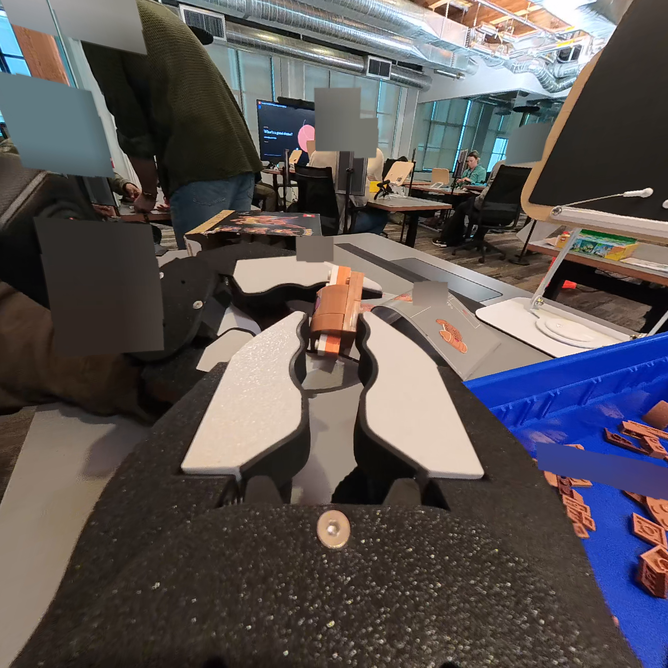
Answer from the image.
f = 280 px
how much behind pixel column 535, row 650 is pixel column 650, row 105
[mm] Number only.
317

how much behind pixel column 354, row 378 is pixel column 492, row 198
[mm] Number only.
3149

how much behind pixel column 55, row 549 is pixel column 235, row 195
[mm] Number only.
1018

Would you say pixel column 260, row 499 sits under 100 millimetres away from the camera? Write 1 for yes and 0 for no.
1

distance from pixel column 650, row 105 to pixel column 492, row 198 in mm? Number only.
3525

